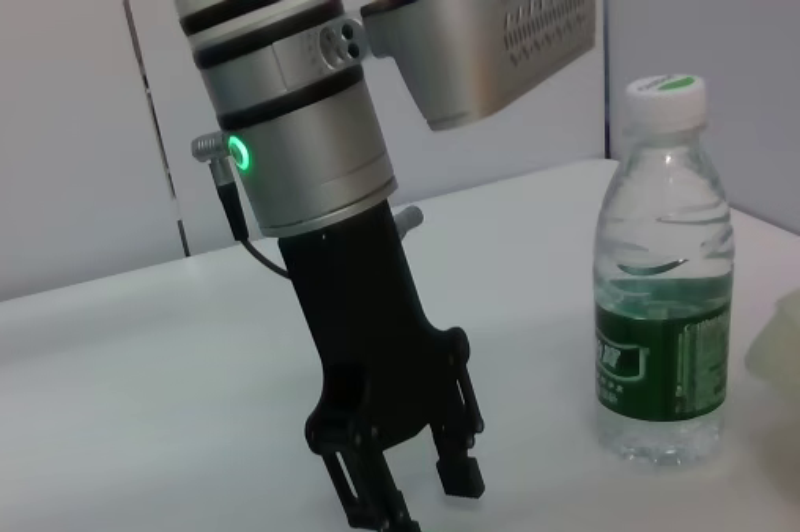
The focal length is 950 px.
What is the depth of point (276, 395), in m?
0.594
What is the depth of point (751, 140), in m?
0.700
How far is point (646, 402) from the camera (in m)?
0.447
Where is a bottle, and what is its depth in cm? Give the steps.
Location: (659, 284)
Opposite edges: (663, 76), (663, 461)
Apparent size = 461 - 76 = 385 px
Actual size ≈ 17.7 cm
Distance = focal length × actual size / apparent size = 950 × 17.7 / 385 = 43.7 cm
